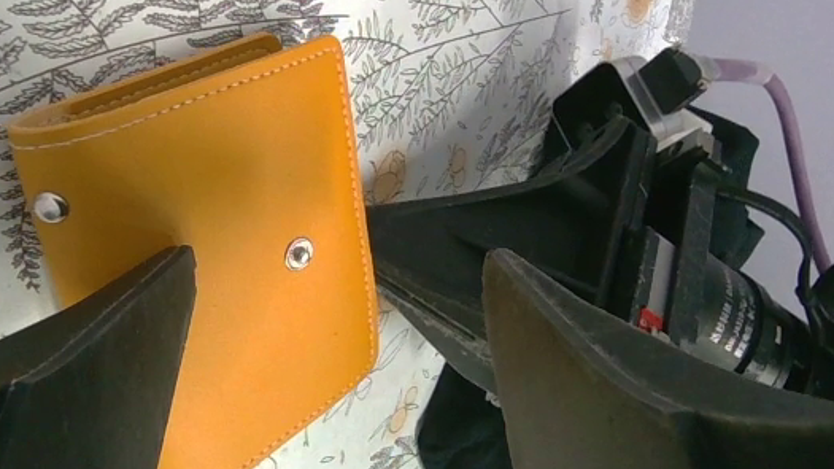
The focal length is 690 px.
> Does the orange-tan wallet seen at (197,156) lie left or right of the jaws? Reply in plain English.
Relative to my fingers, the orange-tan wallet seen at (197,156) is on my left.
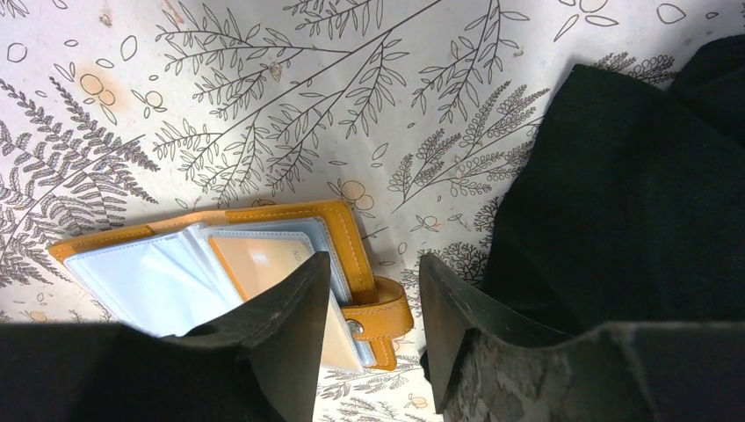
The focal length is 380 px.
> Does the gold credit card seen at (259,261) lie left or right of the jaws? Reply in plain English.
Relative to my fingers, the gold credit card seen at (259,261) is on my left.
